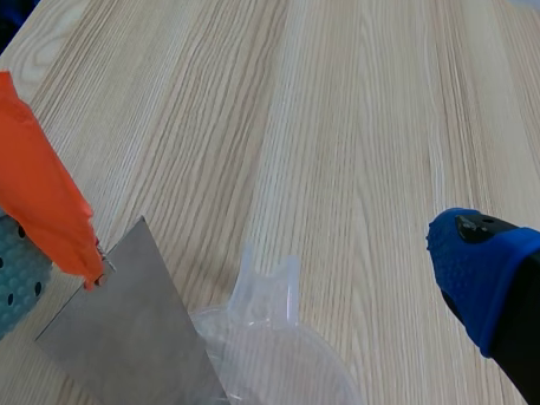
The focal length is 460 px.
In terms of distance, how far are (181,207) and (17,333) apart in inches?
4.67

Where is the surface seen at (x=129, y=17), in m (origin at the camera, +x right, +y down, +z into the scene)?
(-0.120, -0.159, 0.401)

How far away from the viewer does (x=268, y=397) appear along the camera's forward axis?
0.820 ft

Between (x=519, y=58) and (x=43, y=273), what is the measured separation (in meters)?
0.528

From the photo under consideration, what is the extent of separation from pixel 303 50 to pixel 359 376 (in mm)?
288

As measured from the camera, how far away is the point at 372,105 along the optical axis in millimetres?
400

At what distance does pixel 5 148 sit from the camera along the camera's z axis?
0.284ft

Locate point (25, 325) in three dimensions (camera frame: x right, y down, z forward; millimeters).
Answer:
(-131, 66, 248)

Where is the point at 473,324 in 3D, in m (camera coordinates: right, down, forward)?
(0.043, 0.026, 0.096)

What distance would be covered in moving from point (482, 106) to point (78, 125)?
35.1cm

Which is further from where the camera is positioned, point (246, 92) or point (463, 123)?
point (463, 123)

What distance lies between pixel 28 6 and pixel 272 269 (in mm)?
1055

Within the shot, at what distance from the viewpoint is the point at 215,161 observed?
0.334 m

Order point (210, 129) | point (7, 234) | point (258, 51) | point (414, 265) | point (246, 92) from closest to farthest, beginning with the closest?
1. point (7, 234)
2. point (414, 265)
3. point (210, 129)
4. point (246, 92)
5. point (258, 51)

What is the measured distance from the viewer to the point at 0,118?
3.34 inches

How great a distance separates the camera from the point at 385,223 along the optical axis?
1.088ft

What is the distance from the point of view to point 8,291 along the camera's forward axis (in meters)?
0.097

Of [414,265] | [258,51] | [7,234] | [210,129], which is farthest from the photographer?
[258,51]

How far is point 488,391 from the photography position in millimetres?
274

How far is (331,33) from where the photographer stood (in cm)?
44.5

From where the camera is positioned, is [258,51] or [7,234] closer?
[7,234]

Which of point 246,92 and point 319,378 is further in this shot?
point 246,92
